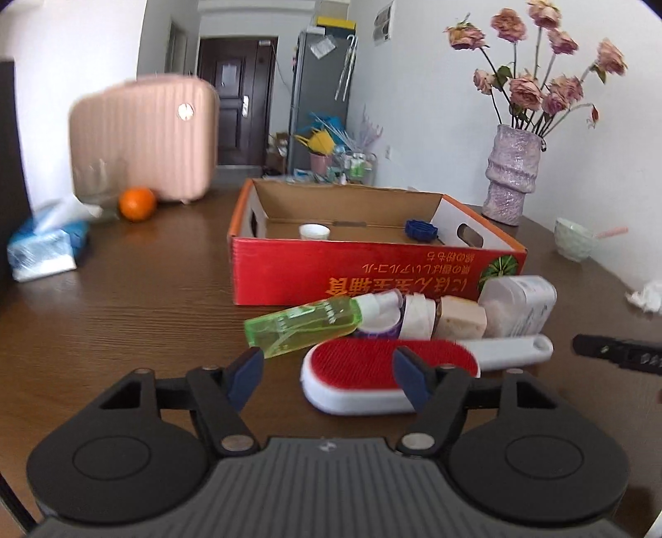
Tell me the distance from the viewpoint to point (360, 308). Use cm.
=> The estimated depth of point (360, 308) from the camera is 24.1 cm.
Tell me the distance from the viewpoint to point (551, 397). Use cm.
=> The estimated depth of point (551, 397) from the camera is 6.8 cm.
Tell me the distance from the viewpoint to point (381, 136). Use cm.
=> The estimated depth of point (381, 136) from the camera is 201.4 cm.
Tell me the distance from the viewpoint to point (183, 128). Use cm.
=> The estimated depth of point (183, 128) from the camera is 45.1 cm.
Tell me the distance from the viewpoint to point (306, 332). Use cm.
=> The estimated depth of point (306, 332) from the camera is 22.5 cm.
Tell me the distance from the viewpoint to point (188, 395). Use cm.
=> The estimated depth of point (188, 395) from the camera is 8.5 cm.
